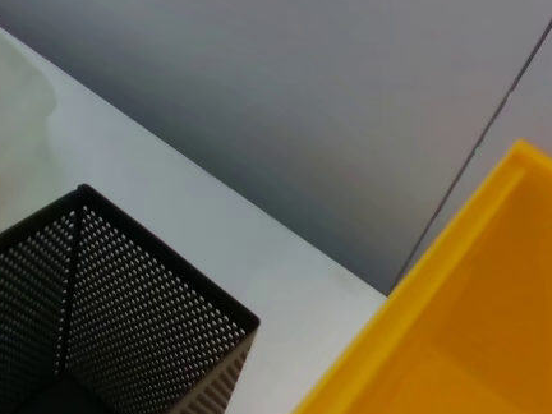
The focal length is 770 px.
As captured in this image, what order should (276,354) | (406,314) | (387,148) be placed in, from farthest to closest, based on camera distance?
(387,148), (276,354), (406,314)

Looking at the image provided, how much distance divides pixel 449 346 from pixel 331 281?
0.066m

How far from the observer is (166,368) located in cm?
26.5

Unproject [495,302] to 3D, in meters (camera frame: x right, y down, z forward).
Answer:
(0.101, 0.044, 0.354)

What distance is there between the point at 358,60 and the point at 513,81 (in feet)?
0.248

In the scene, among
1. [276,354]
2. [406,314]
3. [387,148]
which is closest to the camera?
[406,314]

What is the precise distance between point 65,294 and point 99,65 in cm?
24.2

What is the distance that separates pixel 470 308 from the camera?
1.182 ft

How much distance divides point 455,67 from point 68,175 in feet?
0.645

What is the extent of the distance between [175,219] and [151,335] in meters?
0.138

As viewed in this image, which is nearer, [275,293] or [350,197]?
[275,293]

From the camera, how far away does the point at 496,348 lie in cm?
36.4

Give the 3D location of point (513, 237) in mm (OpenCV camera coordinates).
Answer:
(104, 13, 336)

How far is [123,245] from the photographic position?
0.796ft

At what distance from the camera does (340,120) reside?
403 millimetres

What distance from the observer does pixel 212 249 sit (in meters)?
0.384

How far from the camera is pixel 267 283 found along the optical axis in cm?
37.9

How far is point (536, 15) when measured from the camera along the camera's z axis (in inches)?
12.77

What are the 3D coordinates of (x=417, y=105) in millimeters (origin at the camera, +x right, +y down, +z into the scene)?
(69, -49, 375)

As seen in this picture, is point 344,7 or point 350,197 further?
point 350,197

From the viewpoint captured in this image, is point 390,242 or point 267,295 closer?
point 267,295

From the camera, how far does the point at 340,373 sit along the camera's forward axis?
0.725ft
